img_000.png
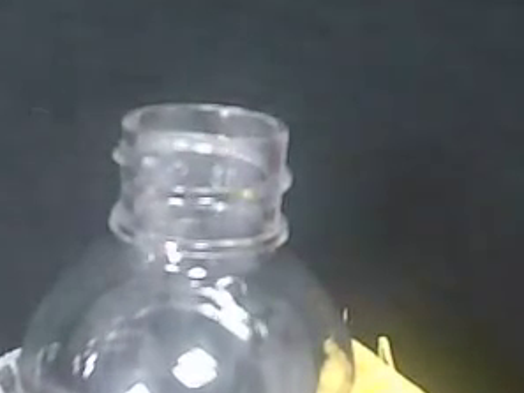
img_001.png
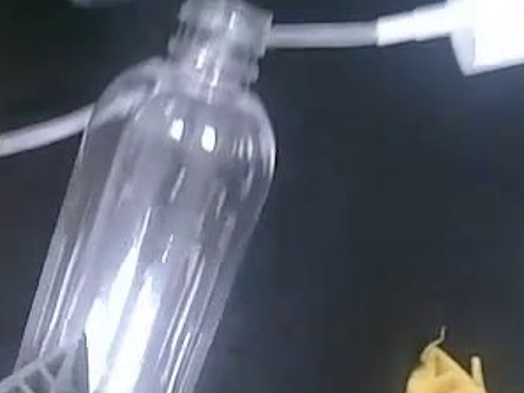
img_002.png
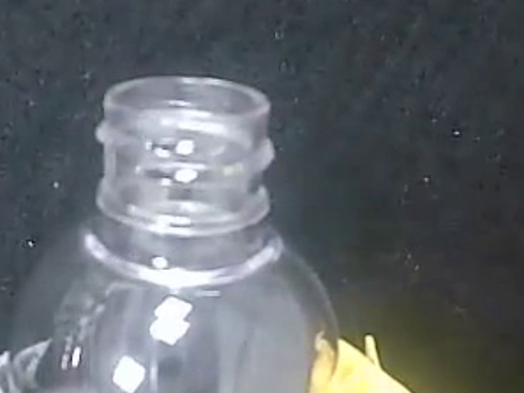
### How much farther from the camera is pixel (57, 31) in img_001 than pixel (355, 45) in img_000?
4.4 centimetres.

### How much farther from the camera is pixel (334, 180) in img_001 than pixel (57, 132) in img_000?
4.6 centimetres.

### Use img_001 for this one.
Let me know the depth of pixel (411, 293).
Roughly 20.9 centimetres.

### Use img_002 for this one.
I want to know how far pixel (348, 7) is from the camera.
Roughly 17.8 centimetres.

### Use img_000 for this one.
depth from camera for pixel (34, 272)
Roughly 16.1 centimetres.

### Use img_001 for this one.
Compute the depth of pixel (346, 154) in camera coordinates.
Roughly 20.4 centimetres.

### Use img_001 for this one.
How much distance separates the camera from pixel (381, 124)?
Roughly 20.3 centimetres.

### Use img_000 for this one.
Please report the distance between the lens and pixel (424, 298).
Roughly 16.1 centimetres.

